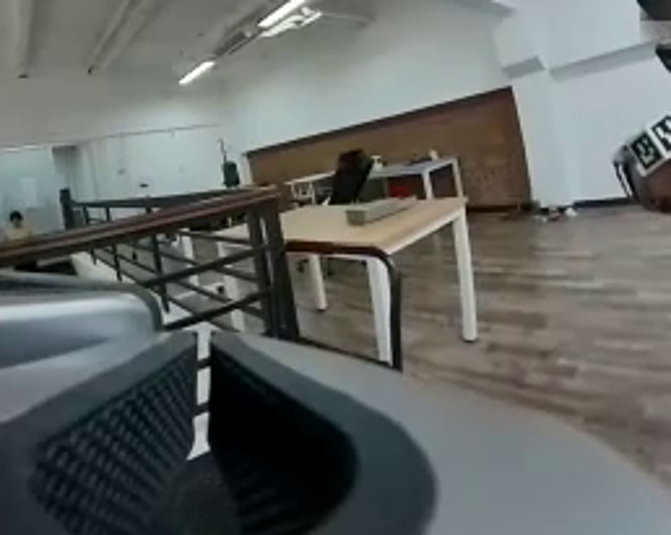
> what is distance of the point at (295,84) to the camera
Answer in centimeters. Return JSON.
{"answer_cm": 601.6}
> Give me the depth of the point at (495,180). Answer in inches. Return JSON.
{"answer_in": 186.1}
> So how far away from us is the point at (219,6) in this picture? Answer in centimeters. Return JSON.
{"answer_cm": 431.8}
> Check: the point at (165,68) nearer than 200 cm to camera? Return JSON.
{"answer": false}
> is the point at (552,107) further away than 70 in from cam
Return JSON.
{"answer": true}
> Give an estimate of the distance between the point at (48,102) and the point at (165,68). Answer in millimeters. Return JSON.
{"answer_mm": 2207}
